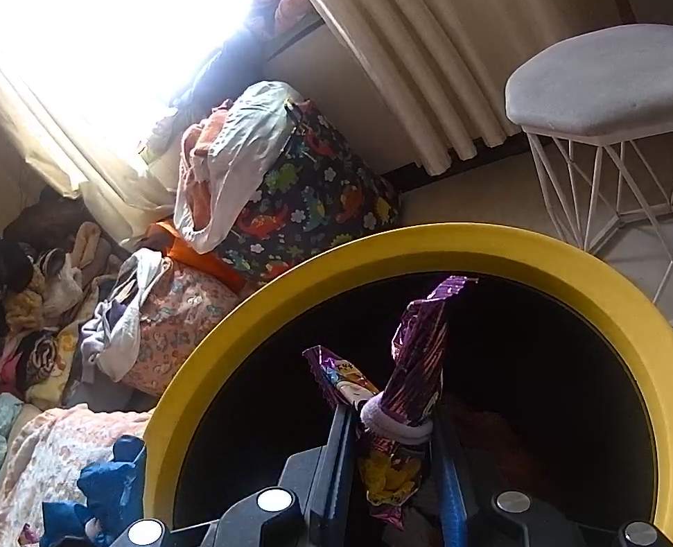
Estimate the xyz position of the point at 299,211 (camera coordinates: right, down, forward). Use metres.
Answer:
(-0.097, -0.160, 1.084)

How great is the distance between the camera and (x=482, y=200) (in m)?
1.147

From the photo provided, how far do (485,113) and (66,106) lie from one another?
156.9 cm

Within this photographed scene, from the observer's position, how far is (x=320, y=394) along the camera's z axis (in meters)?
0.275

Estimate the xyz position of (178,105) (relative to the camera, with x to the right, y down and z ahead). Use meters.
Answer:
(-0.628, -0.661, 1.492)

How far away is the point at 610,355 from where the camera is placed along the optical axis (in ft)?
0.508

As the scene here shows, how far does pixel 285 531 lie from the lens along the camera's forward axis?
71 mm

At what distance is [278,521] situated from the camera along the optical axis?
0.231 ft

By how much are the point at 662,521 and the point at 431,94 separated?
108.4 centimetres

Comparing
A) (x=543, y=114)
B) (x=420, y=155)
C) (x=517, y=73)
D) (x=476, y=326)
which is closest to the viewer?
(x=476, y=326)

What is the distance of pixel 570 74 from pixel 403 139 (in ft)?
2.581

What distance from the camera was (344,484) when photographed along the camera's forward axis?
0.278ft

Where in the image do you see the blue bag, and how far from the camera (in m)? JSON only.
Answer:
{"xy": [107, 491], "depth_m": 0.139}

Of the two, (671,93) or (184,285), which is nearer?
(671,93)

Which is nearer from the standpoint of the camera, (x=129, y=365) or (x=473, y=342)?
(x=473, y=342)

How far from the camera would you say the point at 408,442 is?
100 mm

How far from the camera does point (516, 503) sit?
0.068m

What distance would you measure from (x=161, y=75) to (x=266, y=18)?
1.007m
